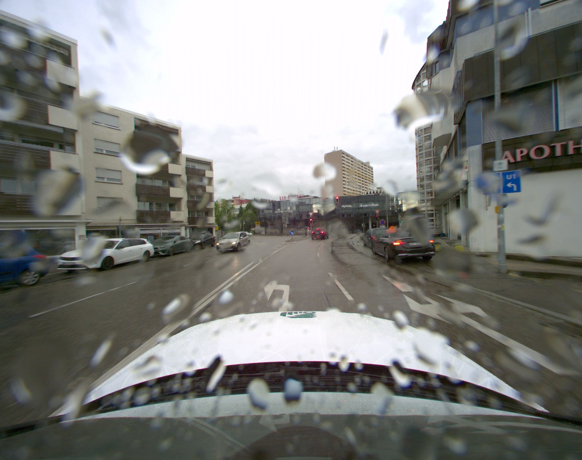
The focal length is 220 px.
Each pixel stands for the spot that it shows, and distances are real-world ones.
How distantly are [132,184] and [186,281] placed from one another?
2234 cm

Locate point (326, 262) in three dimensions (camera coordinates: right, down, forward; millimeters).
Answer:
(1386, 1490, 9652)

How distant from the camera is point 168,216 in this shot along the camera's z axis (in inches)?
1042

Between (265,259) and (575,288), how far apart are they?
9.87 meters

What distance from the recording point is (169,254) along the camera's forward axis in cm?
1539

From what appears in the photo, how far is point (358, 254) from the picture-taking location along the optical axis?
488 inches

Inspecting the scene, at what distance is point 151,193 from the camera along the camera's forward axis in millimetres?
23932

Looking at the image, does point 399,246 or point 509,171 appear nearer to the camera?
point 509,171

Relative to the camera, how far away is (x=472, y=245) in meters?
10.3

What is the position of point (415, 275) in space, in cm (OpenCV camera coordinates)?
(382, 144, 688)

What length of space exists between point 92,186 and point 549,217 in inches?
1278

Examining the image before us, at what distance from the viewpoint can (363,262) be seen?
9563mm

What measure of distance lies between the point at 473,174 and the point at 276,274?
6870 mm

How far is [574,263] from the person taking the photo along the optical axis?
8.26 meters

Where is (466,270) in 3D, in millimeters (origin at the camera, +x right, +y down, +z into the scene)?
(5356, 1304, 6811)

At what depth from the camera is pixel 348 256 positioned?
11.5 m

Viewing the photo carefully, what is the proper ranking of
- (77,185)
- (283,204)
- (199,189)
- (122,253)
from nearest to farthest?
1. (122,253)
2. (77,185)
3. (283,204)
4. (199,189)

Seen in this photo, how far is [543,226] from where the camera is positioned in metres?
9.21

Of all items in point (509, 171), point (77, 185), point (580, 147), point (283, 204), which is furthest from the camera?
point (283, 204)

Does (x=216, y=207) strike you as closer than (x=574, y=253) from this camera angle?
No

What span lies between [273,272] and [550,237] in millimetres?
11597

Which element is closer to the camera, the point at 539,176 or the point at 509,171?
the point at 509,171

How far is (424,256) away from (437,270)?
233 centimetres
